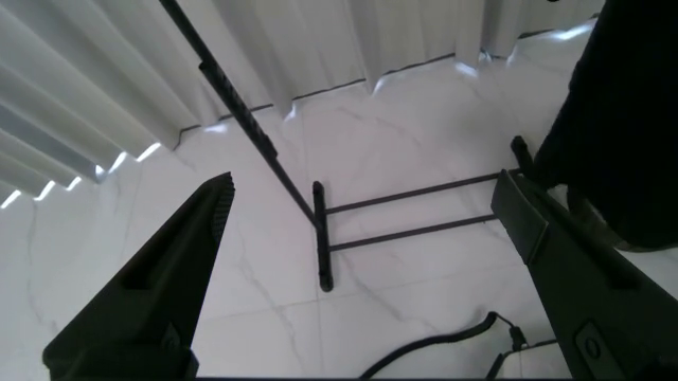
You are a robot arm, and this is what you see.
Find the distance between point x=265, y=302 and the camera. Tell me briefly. Roughly 3.7 ft from the viewpoint.
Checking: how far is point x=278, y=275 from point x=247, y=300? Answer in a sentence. It comes to 0.4 ft.
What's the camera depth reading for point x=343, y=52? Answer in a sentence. The camera is 4.5 ft from point x=343, y=52.
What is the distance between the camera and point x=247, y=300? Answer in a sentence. It's 3.8 ft away.
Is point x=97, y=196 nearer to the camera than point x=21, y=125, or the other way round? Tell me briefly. Looks like point x=21, y=125.
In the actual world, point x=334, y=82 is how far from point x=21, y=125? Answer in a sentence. It comes to 4.1 ft.
